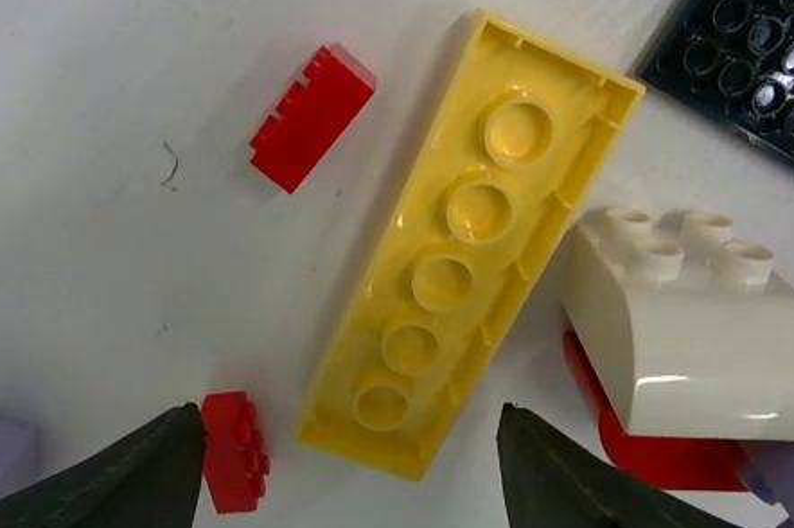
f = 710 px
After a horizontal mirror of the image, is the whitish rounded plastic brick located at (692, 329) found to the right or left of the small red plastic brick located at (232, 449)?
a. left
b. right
a.
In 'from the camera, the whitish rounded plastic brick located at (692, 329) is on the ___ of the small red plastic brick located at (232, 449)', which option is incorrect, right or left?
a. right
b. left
b.
